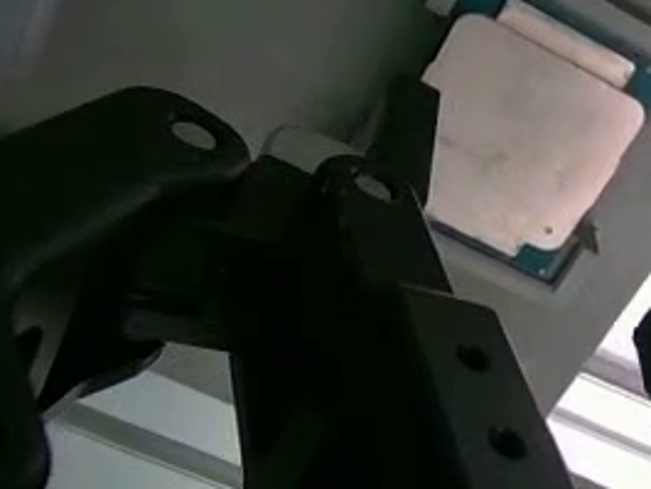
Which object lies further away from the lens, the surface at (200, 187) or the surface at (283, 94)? the surface at (283, 94)
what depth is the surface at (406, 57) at approx. 20.3cm
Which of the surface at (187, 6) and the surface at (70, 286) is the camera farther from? the surface at (187, 6)
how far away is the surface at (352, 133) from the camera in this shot approx. 21.3cm
